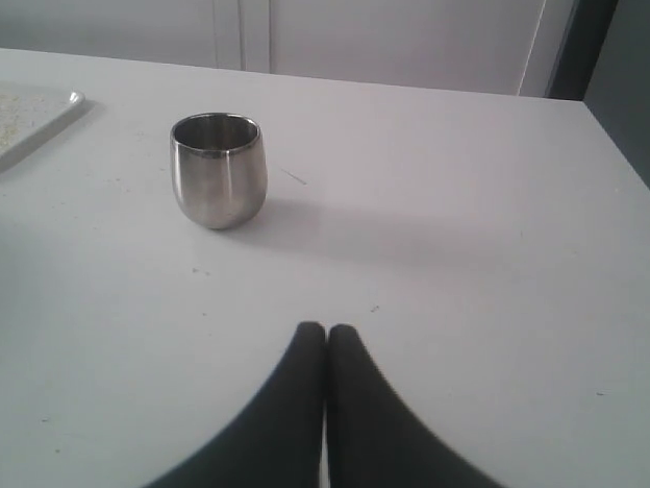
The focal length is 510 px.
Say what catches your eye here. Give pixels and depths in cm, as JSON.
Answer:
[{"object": "small steel cup", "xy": [219, 171], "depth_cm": 36.8}, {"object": "tray", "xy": [36, 116], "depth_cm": 55.5}]

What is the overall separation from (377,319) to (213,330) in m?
0.11

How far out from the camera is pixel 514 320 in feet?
1.20

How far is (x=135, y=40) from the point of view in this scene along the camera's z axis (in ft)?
3.75

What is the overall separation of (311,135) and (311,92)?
4.75 inches

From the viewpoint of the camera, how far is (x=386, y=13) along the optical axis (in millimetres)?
1004

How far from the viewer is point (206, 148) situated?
0.42 meters

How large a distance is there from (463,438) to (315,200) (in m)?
0.24

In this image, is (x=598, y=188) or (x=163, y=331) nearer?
(x=163, y=331)

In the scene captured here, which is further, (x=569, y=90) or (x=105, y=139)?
(x=569, y=90)

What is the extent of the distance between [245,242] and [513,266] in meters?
0.21

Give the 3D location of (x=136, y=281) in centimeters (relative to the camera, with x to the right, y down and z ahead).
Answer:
(-13.8, 2.7, 37.9)

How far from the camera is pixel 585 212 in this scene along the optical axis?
46.2cm

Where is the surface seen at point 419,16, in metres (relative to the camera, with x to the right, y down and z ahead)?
(0.184, -0.446, 0.995)

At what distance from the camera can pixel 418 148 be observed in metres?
0.55

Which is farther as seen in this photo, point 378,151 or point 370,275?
point 378,151

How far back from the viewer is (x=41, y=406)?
0.29 metres

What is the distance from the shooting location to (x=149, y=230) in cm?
41.8
